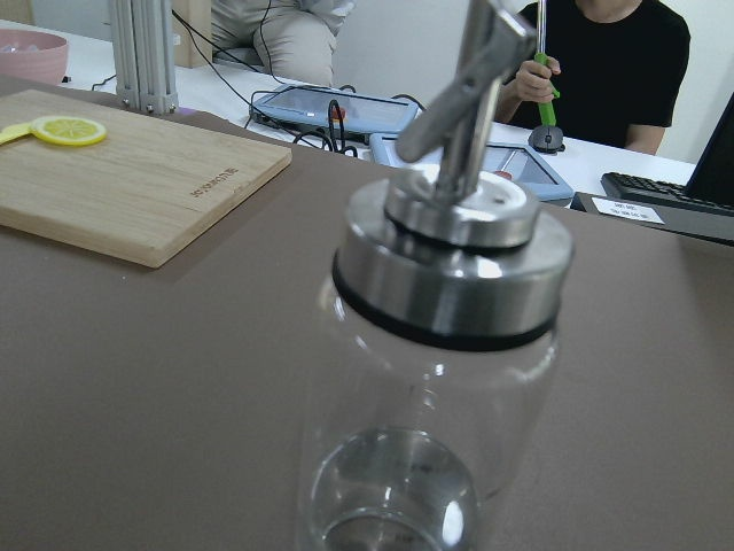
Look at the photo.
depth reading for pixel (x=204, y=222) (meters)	0.416
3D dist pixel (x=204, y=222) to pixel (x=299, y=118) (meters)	0.593
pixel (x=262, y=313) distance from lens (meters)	0.346
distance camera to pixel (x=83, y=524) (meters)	0.215
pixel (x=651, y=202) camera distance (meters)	0.836
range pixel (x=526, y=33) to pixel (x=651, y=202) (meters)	0.855
